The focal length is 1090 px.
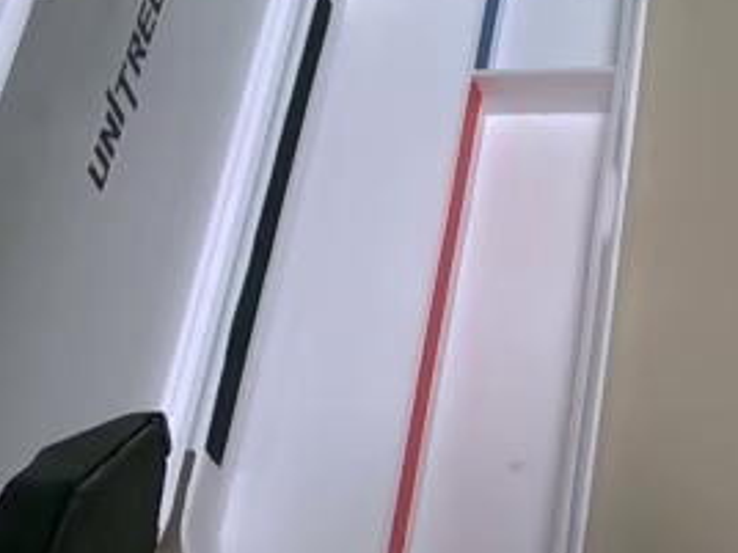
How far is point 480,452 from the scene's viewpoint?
23.5cm

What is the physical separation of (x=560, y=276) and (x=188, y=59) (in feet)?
0.324

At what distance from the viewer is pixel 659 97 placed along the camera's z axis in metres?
0.270

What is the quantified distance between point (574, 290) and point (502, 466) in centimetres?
4.5

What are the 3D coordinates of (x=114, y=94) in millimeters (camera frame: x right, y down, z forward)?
(-52, -37, 228)

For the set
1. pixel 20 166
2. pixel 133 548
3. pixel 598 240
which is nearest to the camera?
pixel 133 548

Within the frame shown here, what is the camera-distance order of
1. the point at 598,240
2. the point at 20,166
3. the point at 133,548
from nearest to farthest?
the point at 133,548
the point at 20,166
the point at 598,240

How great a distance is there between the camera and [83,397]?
0.214 meters

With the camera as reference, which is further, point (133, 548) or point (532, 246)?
point (532, 246)

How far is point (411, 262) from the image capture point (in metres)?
0.261

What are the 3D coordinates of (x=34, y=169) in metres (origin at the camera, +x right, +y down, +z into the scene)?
(-0.060, -0.019, 0.200)

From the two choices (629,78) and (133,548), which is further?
(629,78)

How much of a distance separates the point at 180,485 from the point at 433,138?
10.6 cm

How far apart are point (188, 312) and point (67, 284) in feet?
0.142

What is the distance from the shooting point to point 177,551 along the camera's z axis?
0.803ft

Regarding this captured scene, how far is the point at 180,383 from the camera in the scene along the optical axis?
0.243 meters

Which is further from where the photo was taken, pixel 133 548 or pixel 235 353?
pixel 235 353

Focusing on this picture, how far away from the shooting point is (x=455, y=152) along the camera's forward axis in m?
0.265

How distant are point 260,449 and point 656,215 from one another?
107 millimetres

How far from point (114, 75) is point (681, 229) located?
0.425ft

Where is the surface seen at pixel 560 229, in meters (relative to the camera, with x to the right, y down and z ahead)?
(0.045, -0.011, 0.256)

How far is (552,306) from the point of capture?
0.810ft

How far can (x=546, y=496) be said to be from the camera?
227 millimetres
